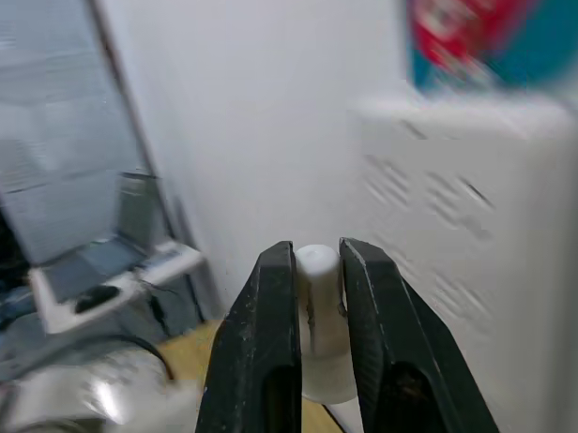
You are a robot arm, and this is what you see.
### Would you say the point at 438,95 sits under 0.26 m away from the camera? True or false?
true

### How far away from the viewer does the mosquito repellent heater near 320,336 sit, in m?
about 0.094 m

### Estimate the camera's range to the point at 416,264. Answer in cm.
about 16.2 cm

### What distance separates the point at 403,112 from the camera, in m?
about 0.140 m

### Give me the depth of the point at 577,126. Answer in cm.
about 9.2 cm

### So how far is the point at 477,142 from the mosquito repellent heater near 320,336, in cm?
about 7.8 cm

